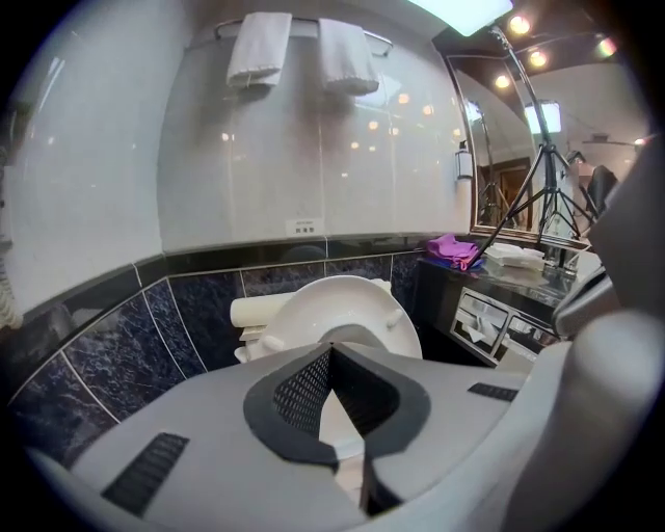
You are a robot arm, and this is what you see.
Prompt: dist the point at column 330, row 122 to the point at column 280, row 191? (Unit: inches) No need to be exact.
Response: about 10 inches

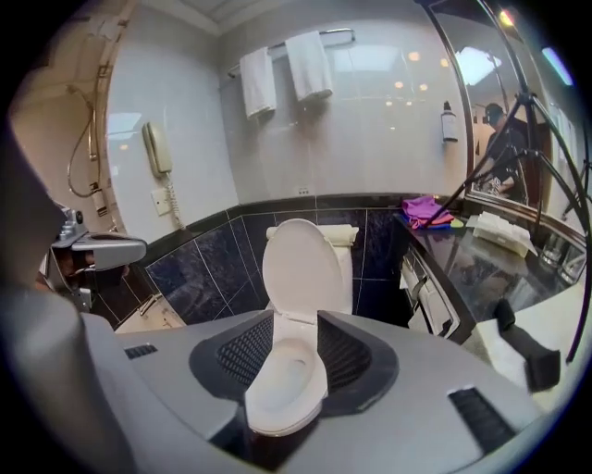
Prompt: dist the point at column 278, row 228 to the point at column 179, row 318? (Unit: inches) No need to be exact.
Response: about 23 inches

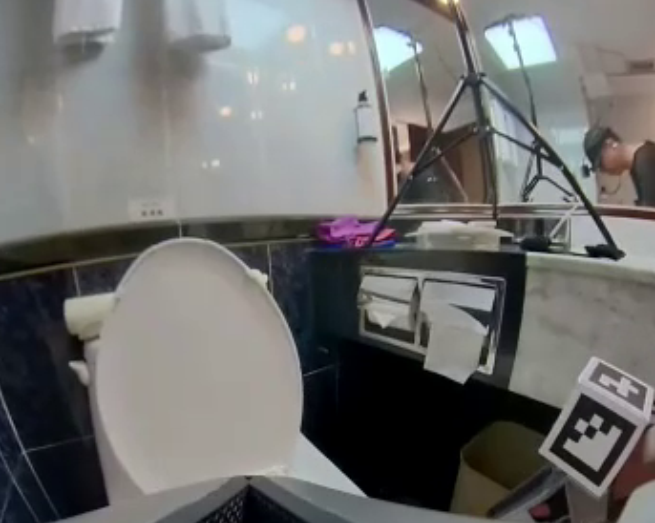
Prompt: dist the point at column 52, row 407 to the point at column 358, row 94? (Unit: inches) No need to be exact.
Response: about 49 inches

